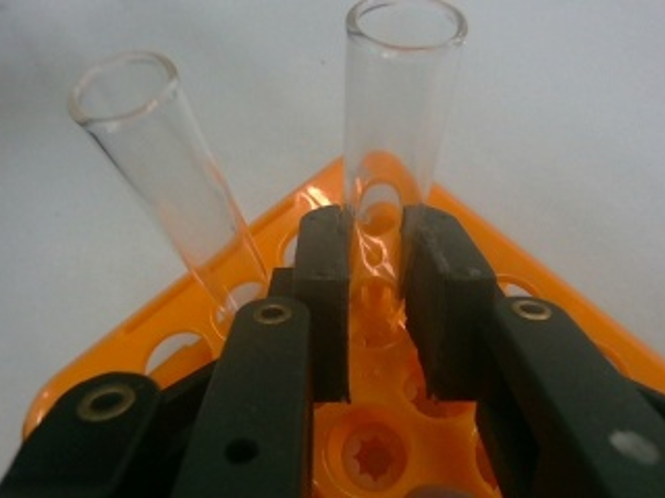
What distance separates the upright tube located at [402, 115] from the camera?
2.6 in
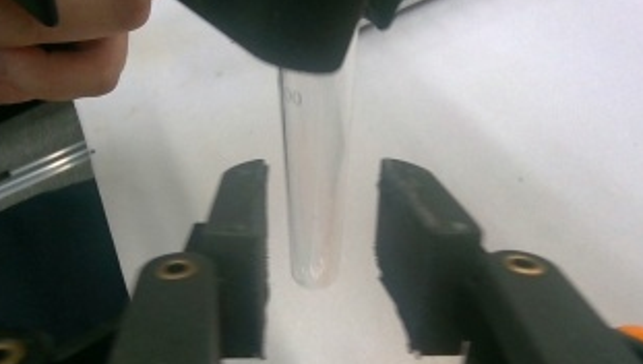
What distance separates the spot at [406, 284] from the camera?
3.4 in
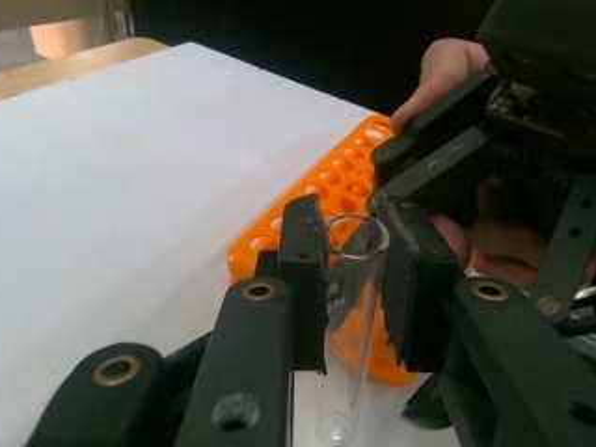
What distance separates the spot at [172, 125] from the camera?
16.5 in
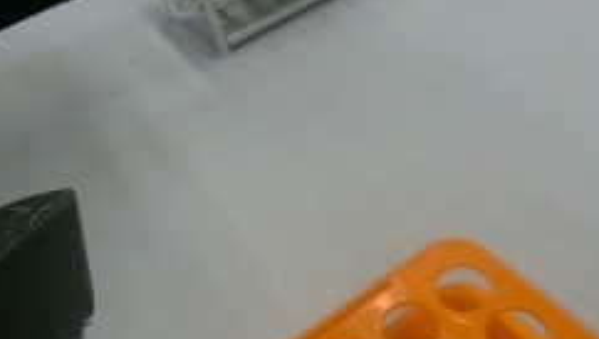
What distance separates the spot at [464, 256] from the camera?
7.1 in
